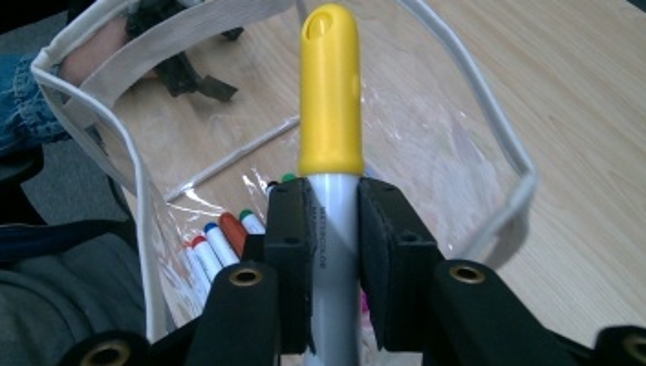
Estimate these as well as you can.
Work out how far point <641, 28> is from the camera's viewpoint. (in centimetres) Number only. 46.0
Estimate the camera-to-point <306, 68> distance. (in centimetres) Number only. 13.6
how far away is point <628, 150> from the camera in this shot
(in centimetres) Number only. 39.6
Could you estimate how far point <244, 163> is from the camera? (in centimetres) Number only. 41.2
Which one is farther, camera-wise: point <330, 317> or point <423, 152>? point <423, 152>
